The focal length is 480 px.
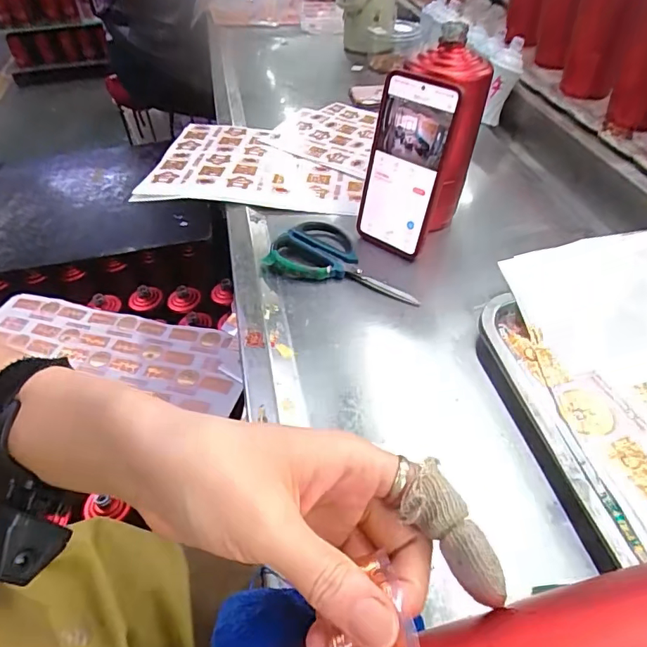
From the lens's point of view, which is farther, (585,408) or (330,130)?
(330,130)

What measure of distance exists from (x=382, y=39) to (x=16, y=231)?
39.92 inches

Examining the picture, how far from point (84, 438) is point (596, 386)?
1.220 ft

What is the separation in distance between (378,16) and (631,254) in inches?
36.49

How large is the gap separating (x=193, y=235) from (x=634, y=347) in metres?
1.038

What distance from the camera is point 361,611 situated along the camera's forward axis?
173 mm

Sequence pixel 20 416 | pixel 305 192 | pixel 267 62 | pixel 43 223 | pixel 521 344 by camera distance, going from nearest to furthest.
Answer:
pixel 20 416
pixel 521 344
pixel 305 192
pixel 267 62
pixel 43 223

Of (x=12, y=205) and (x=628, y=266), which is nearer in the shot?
(x=628, y=266)

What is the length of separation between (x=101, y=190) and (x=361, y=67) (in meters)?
0.810

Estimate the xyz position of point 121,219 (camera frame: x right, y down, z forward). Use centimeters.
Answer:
(-54.6, -28.0, 130.2)

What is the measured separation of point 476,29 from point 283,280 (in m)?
0.676

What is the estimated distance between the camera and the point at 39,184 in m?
1.386

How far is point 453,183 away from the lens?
1.667ft

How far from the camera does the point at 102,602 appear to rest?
33.9 centimetres

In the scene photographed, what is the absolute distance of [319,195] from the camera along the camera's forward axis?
608 millimetres

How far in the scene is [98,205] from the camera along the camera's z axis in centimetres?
133.2

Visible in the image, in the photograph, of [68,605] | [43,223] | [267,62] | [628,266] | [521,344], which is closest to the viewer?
[68,605]

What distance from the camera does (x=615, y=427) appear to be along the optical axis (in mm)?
363

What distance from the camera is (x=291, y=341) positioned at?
1.430 feet

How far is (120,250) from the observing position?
1.187m

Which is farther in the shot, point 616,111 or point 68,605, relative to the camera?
point 616,111

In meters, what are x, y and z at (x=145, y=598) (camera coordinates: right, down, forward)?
(-0.146, 0.227, 0.397)

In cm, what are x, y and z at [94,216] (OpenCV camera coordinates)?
(-61.8, -28.9, 130.1)
